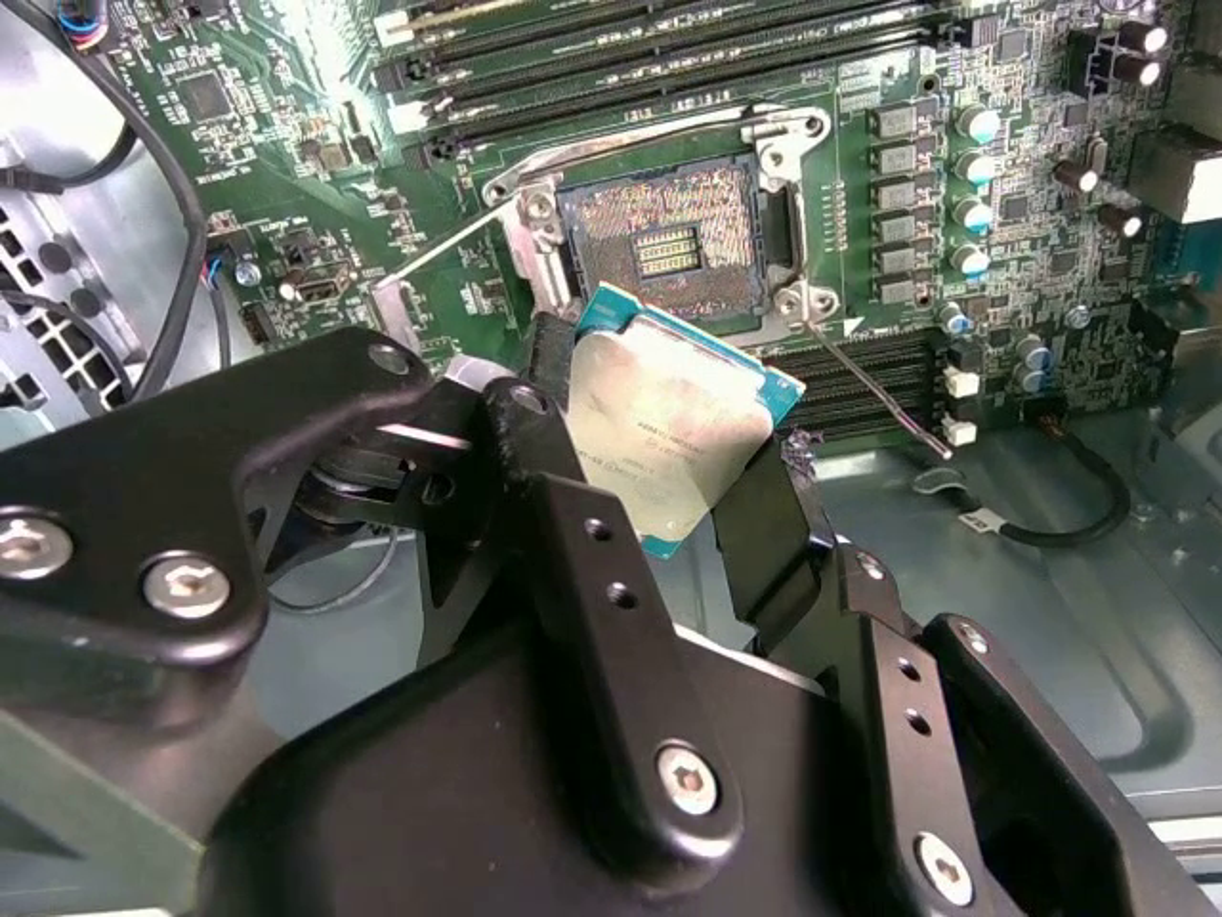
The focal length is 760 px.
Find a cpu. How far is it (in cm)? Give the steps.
Position in the image: (688, 411)
Edge pixels: (575, 345), (736, 476)
Span in the image = sqrt((736 - 575)^2 + (476 - 345)^2) = 208 px
Physical span ≈ 4.1 cm
Depth = focal length * physical span / span in the image = 760 * 4.1 / 208 = 15.0 cm
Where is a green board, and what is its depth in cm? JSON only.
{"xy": [289, 117], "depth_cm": 21.7}
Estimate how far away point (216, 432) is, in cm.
7.8
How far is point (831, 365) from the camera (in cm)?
25.9
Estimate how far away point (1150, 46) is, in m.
0.191
